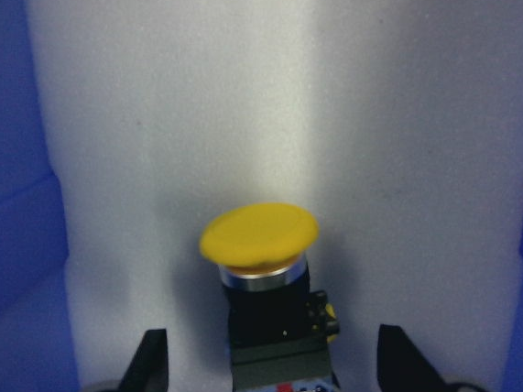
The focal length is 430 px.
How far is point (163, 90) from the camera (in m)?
0.15
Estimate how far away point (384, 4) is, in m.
0.14
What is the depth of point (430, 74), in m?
0.15
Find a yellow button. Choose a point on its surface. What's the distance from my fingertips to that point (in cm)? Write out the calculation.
Where the fingertips would meet: pixel (271, 344), depth: about 16.0 cm
Yellow button: pixel (257, 234), depth: about 14.0 cm
Ahead = object depth - fingertip depth = 14.0 - 16.0 = -2.0 cm
Right of the fingertips: about -0.6 cm
Down from the fingertips: about -4.3 cm
Straight-line distance = sqrt(ahead^2 + right^2 + down^2) = sqrt((-2.0)^2 + (-0.6)^2 + (-4.3)^2) = 4.8 cm
